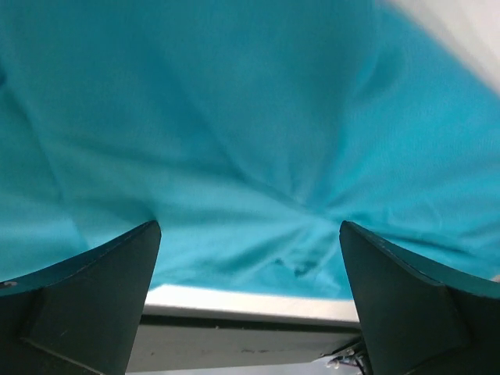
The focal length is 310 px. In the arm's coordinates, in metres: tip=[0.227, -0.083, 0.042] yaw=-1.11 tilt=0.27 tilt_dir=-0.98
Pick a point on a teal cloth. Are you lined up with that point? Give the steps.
Teal cloth: pixel (254, 124)
Spot straight below the gripper: (236, 190)
Offset right in the picture ≈ 0.009 m
Offset up in the picture ≈ 0.043 m
Picture right, in the arm's axes = (cos(yaw), sin(yaw)) = (cos(-1.11), sin(-1.11)) = (0.445, -0.896)
Picture up, in the arm's axes = (-sin(yaw), cos(yaw)) = (0.896, 0.445)
Move = offset right × picture right + offset up × picture up = 0.009 × (0.445, -0.896) + 0.043 × (0.896, 0.445) = (0.043, 0.011) m
Target = tip + move = (0.227, -0.083) + (0.043, 0.011) = (0.270, -0.072) m
Length of the move = √(0.043² + 0.011²) = 0.044 m
Lined up (within 0.02 m)? 0.044 ≥ 0.02, so no
